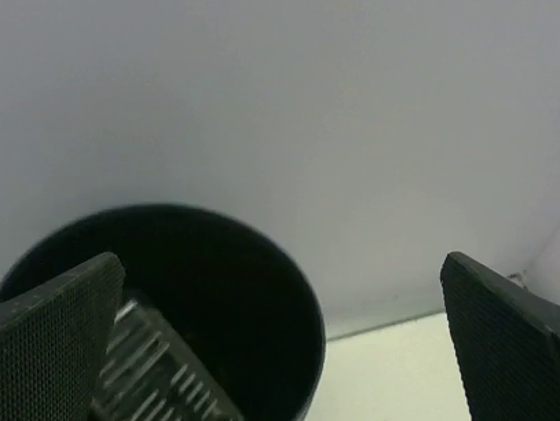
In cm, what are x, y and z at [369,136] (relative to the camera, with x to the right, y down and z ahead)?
(8.5, -7.0, 50.6)

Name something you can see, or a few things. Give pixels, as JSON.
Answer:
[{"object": "ribbed clear bottle", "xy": [161, 402]}]

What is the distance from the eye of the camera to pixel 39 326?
10.9cm

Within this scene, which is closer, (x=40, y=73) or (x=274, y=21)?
(x=40, y=73)

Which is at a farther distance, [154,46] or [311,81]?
[311,81]

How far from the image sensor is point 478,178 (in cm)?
62.1

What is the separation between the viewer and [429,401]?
0.644 meters

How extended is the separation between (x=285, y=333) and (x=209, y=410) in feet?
0.260

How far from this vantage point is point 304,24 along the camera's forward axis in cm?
39.9

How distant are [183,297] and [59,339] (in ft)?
1.183

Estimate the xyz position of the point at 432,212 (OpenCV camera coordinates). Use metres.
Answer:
(0.183, 0.002, 0.635)

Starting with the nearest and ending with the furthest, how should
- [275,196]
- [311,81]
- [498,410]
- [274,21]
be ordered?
[498,410], [274,21], [311,81], [275,196]

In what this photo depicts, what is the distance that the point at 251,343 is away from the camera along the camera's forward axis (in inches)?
18.41

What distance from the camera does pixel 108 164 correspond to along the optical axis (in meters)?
0.418

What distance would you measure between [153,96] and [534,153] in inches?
18.43

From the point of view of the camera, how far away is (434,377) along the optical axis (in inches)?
26.29

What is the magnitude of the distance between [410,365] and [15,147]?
517 millimetres

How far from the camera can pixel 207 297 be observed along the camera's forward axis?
1.548ft
